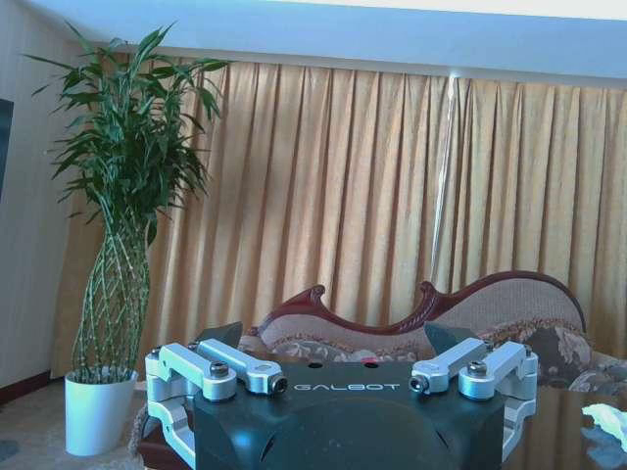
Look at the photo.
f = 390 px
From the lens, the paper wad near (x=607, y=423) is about 574 mm away.
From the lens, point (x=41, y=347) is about 2522 mm away.
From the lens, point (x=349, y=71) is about 2637 mm away.
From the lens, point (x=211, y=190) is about 2638 mm away.
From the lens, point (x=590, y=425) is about 621 mm away.
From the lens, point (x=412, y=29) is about 2012 mm away.
